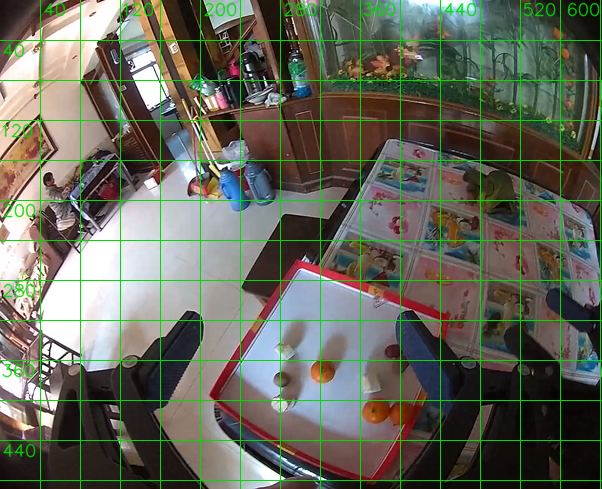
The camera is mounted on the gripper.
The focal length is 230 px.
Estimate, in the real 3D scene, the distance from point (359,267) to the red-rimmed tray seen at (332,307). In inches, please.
3.5 in

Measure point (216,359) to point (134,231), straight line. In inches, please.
72.4 in

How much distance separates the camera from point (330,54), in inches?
39.3 in

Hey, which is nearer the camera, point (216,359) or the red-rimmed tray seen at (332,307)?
The red-rimmed tray seen at (332,307)

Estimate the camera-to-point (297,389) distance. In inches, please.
10.9 in

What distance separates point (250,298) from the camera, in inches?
50.5 in

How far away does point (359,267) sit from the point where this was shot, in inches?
15.3 in

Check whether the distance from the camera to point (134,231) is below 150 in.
Yes

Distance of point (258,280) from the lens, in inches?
29.6 in

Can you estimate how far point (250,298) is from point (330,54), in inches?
60.0 in

